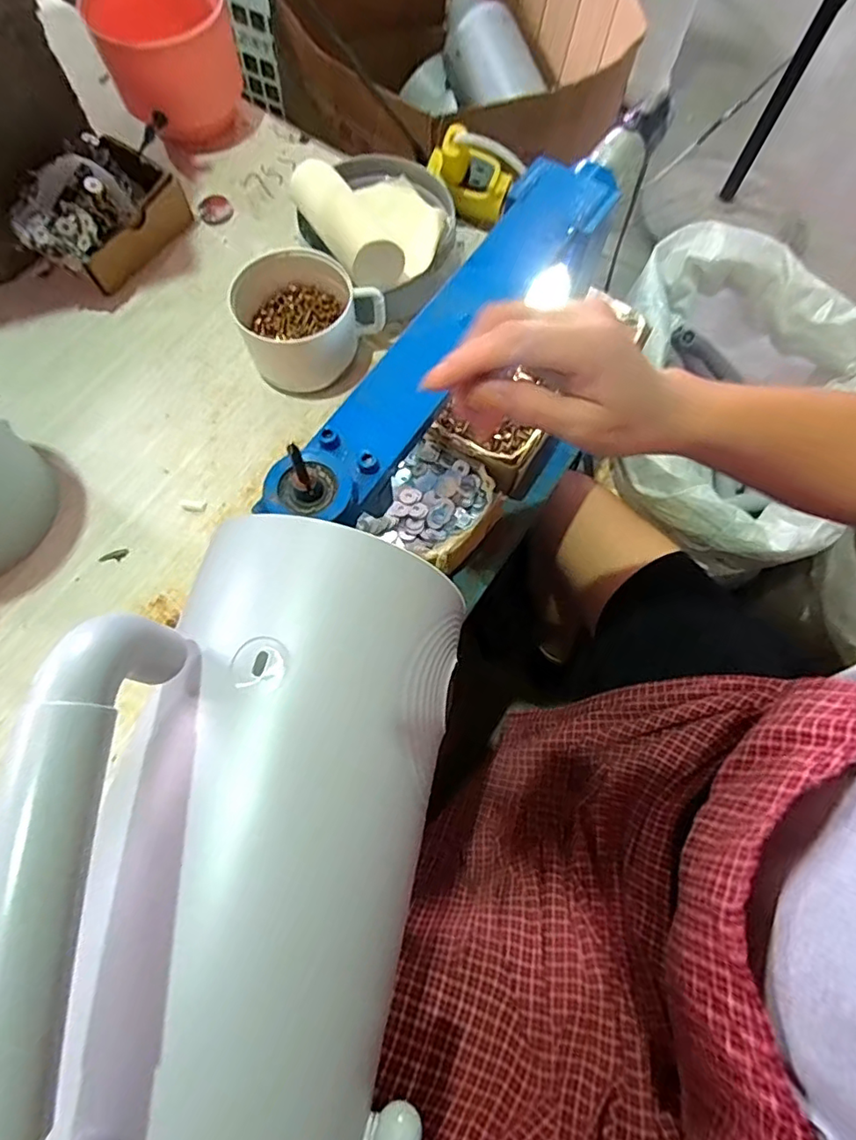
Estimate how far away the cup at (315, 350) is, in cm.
54.5
